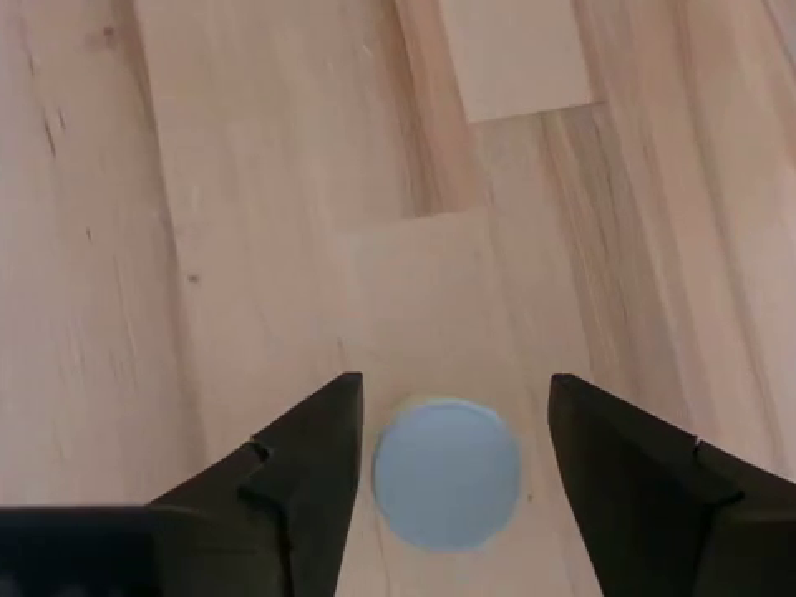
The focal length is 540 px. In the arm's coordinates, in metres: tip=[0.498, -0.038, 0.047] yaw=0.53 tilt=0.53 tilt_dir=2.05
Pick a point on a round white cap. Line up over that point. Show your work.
Round white cap: pixel (448, 473)
Going straight down, the gripper lands at: (463, 393)
Gap right in the image ≈ -0.005 m
Gap up in the image ≈ -0.014 m
Image right, in the arm's axes = (cos(yaw), sin(yaw)) = (cos(0.53), sin(0.53)) = (0.863, 0.506)
Image up, in the arm's axes = (-sin(yaw), cos(yaw)) = (-0.506, 0.863)
Move = gap right × image right + gap up × image up = -0.005 × (0.863, 0.506) + (-0.014) × (-0.506, 0.863) = (0.003, -0.015) m
Target = tip + move = (0.498, -0.038) + (0.003, -0.015) = (0.501, -0.053) m
Distance to move = √(0.003² + (-0.015)²) = 0.015 m
Lined up to begin with (within 0.02 m)? 0.015 < 0.02, so yes
